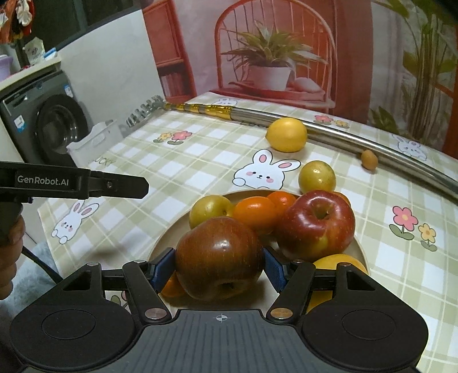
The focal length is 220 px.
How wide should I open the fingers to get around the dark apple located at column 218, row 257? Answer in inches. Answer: 2 inches
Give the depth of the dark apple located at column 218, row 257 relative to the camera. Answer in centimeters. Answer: 11 centimeters
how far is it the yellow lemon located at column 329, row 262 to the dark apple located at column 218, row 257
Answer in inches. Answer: 3 inches
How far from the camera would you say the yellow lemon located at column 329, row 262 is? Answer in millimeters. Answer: 122 millimeters
